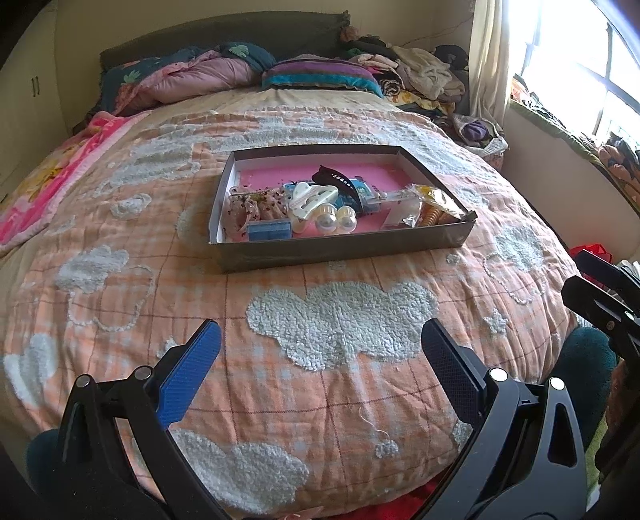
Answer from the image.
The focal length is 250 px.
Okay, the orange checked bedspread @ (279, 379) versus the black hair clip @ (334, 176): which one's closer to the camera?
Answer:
the orange checked bedspread
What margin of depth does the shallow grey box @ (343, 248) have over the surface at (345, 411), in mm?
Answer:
~80 millimetres
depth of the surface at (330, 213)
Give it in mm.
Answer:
~258 millimetres
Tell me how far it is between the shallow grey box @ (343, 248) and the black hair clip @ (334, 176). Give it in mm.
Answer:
~130 millimetres
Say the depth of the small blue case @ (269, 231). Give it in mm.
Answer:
~233 millimetres
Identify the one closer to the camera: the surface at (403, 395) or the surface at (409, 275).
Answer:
the surface at (403, 395)
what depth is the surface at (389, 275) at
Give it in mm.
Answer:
~252 millimetres
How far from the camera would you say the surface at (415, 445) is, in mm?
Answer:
~148 millimetres
